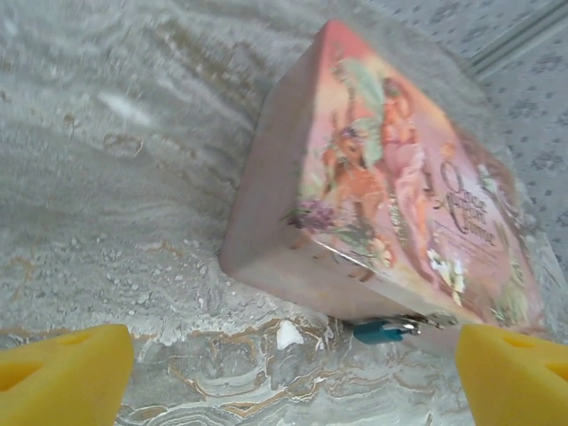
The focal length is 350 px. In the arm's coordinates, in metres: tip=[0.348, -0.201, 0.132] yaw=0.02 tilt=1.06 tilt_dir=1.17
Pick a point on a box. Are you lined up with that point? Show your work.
Box: at (390, 196)
Going straight down, the gripper lands at: (158, 365)
Error right in the image ≈ 0.094 m
Error up in the image ≈ 0.091 m
Image right, in the arm's axes = (cos(yaw), sin(yaw)) = (cos(0.02), sin(0.02)) = (1.000, 0.020)
Image up, in the arm's axes = (-sin(yaw), cos(yaw)) = (-0.020, 1.000)
Move = error right * image right + error up * image up = 0.094 * (1.000, 0.020) + 0.091 * (-0.020, 1.000) = (0.092, 0.093) m
Goal = tip + move = (0.348, -0.201) + (0.092, 0.093) = (0.440, -0.108) m
Distance to move = sqrt(0.092^2 + 0.093^2) = 0.131 m
Lined up (within 0.02 m)? 0.131 >= 0.02, so no
